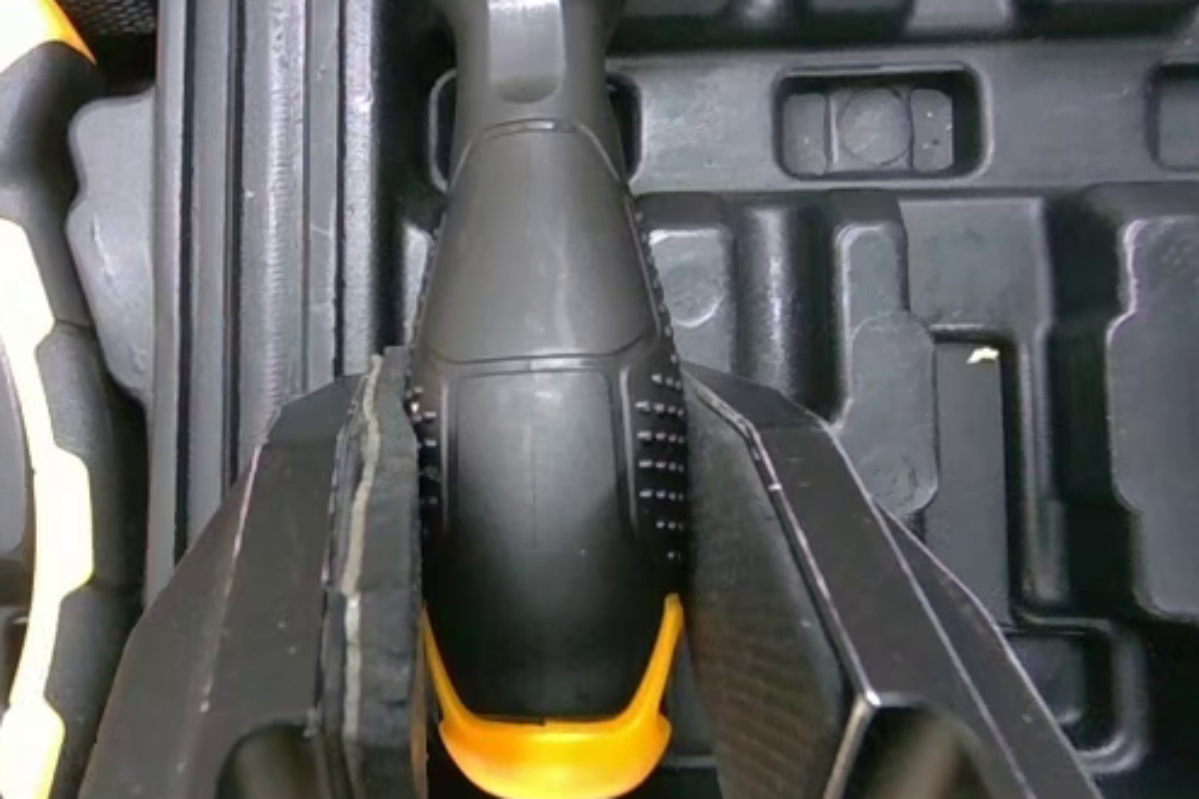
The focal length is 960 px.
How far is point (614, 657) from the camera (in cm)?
7.8
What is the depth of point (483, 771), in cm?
8.0
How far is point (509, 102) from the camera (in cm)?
9.0
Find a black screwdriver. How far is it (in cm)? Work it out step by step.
Pixel: (546, 386)
Endpoints: (424, 297), (656, 281)
Size in pixels = √((656 − 424)² + (297 − 281)²) = 233 px
Real size ≈ 2.1 cm
Distance = focal length × real size / size in pixels = 960 × 2.1 / 233 = 8.7 cm
